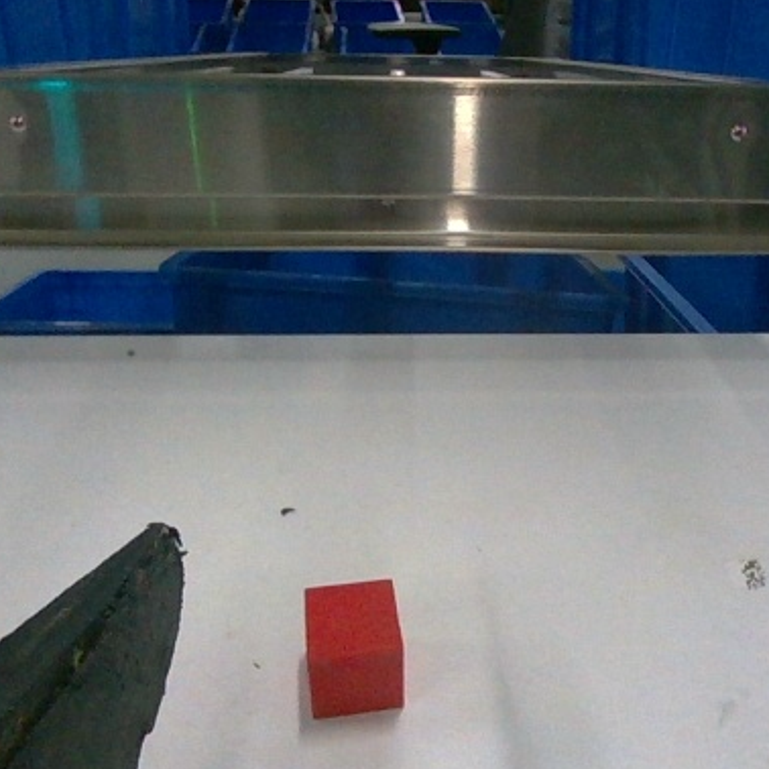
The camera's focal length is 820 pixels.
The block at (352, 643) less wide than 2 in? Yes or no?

yes

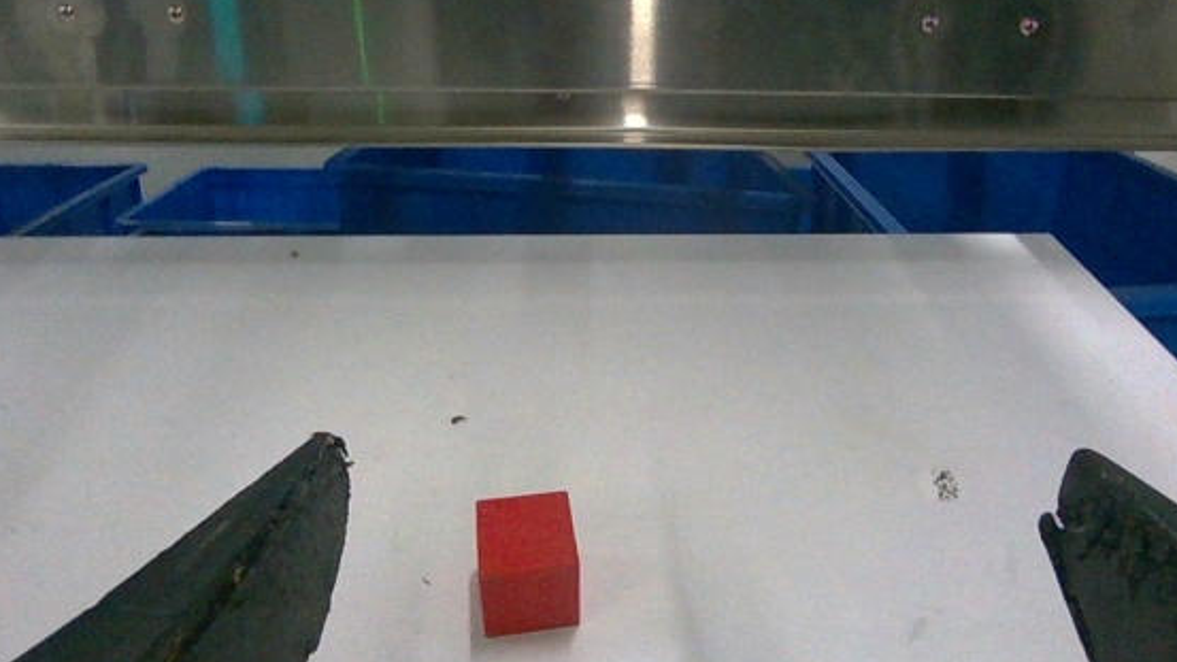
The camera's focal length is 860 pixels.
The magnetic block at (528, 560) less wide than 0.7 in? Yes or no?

no

